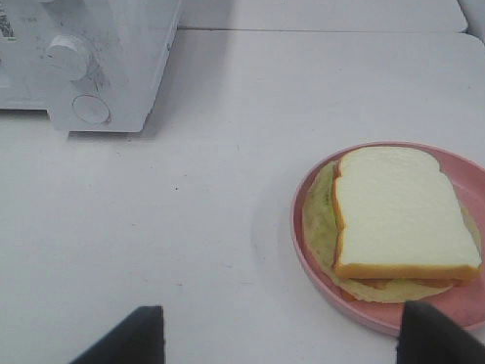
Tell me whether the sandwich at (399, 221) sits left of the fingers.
no
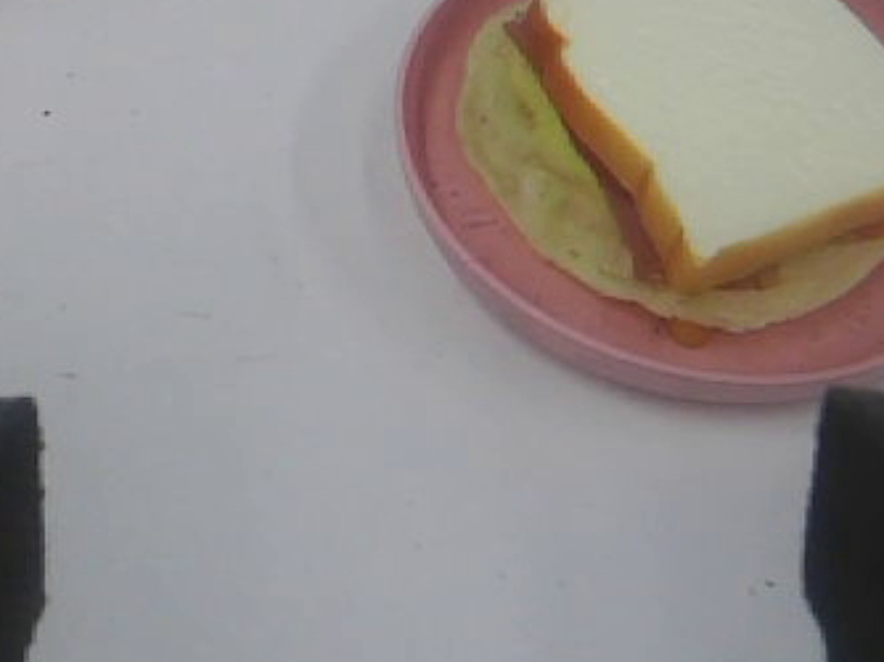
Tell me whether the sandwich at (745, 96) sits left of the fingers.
no
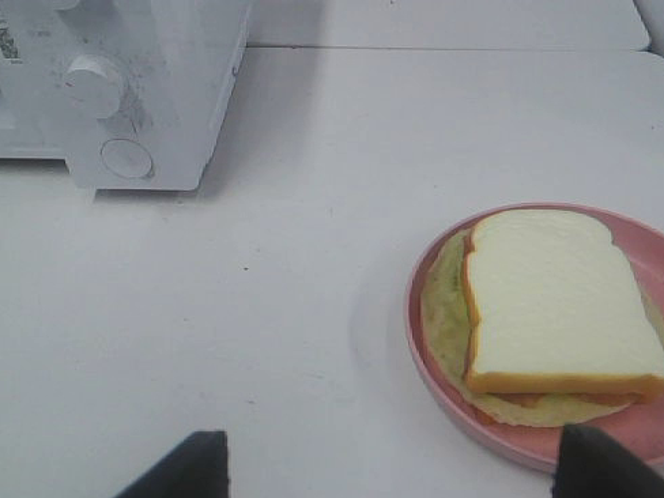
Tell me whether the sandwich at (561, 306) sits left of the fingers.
no
